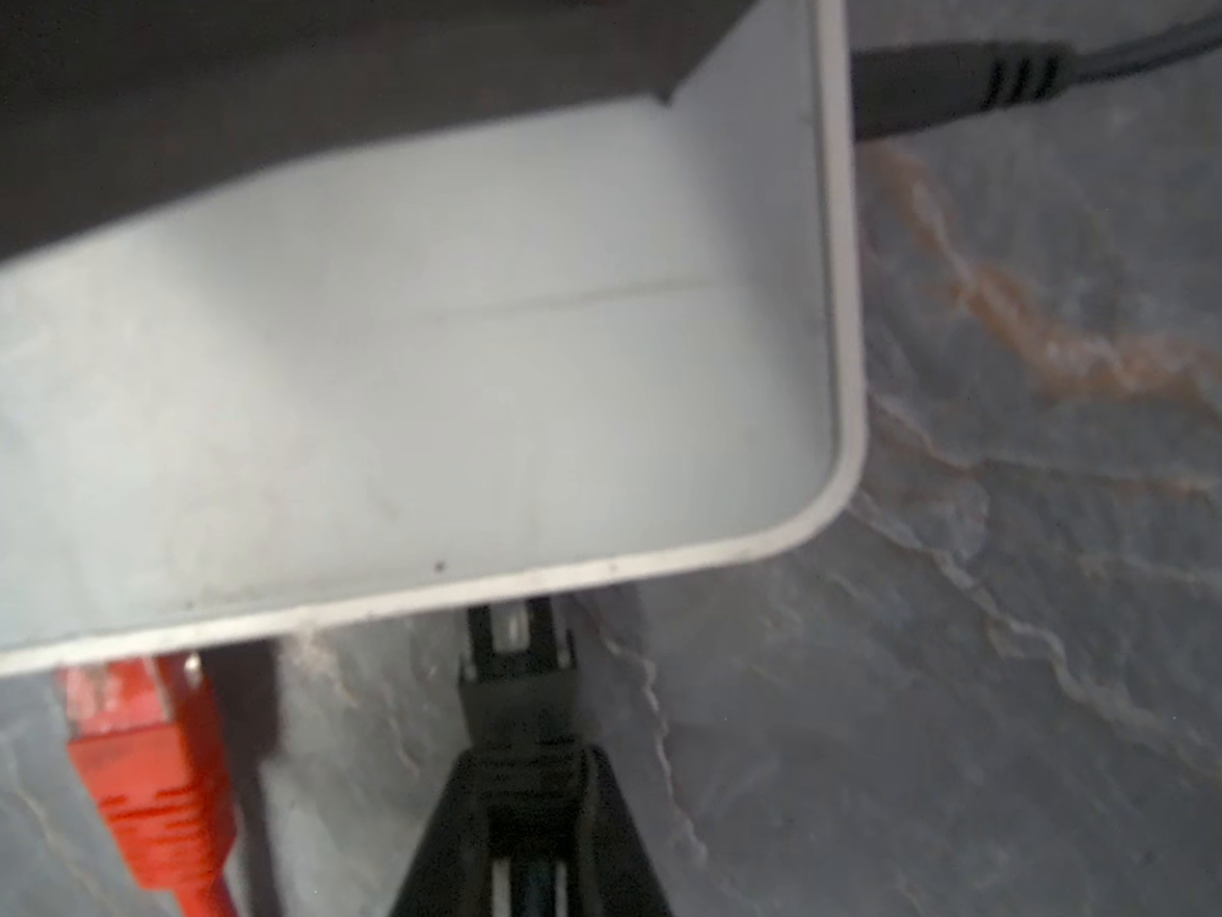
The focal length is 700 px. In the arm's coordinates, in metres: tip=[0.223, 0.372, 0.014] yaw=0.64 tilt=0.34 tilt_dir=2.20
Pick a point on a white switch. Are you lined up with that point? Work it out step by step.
White switch: at (326, 392)
Where the gripper would land: (518, 786)
Gap right in the picture ≈ -0.018 m
Gap up in the picture ≈ 0.052 m
Picture right, in the arm's axes = (cos(yaw), sin(yaw)) = (cos(0.64), sin(0.64)) = (0.802, 0.597)
Picture up, in the arm's axes = (-sin(yaw), cos(yaw)) = (-0.597, 0.802)
Move = gap right * picture right + gap up * picture up = -0.018 * (0.802, 0.597) + 0.052 * (-0.597, 0.802) = (-0.045, 0.031) m
Target = tip + move = (0.223, 0.372) + (-0.045, 0.031) = (0.178, 0.403) m
Length of the move = sqrt((-0.045)^2 + 0.031^2) = 0.055 m
Lined up (within 0.02 m)? 0.055 >= 0.02, so no
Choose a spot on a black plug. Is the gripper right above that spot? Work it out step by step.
Black plug: at (516, 696)
Where the gripper would land: (518, 786)
Gap right in the picture ≈ 0.000 m
Gap up in the picture ≈ 0.018 m
Picture right, in the arm's axes = (cos(yaw), sin(yaw)) = (cos(0.64), sin(0.64)) = (0.802, 0.597)
Picture up, in the arm's axes = (-sin(yaw), cos(yaw)) = (-0.597, 0.802)
Move = gap right * picture right + gap up * picture up = 0.000 * (0.802, 0.597) + 0.018 * (-0.597, 0.802) = (-0.011, 0.014) m
Target = tip + move = (0.223, 0.372) + (-0.011, 0.014) = (0.212, 0.386) m
Length of the move = sqrt((-0.011)^2 + 0.014^2) = 0.018 m
Lined up (within 0.02 m)? 0.018 < 0.02, so yes
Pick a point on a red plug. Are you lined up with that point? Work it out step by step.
Red plug: at (144, 761)
Where the gripper would land: (518, 786)
Gap right in the picture ≈ -0.046 m
Gap up in the picture ≈ 0.009 m
Picture right, in the arm's axes = (cos(yaw), sin(yaw)) = (cos(0.64), sin(0.64)) = (0.802, 0.597)
Picture up, in the arm's axes = (-sin(yaw), cos(yaw)) = (-0.597, 0.802)
Move = gap right * picture right + gap up * picture up = -0.046 * (0.802, 0.597) + 0.009 * (-0.597, 0.802) = (-0.042, -0.020) m
Target = tip + move = (0.223, 0.372) + (-0.042, -0.020) = (0.181, 0.352) m
Length of the move = sqrt((-0.042)^2 + (-0.020)^2) = 0.047 m
Lined up (within 0.02 m)? 0.047 >= 0.02, so no
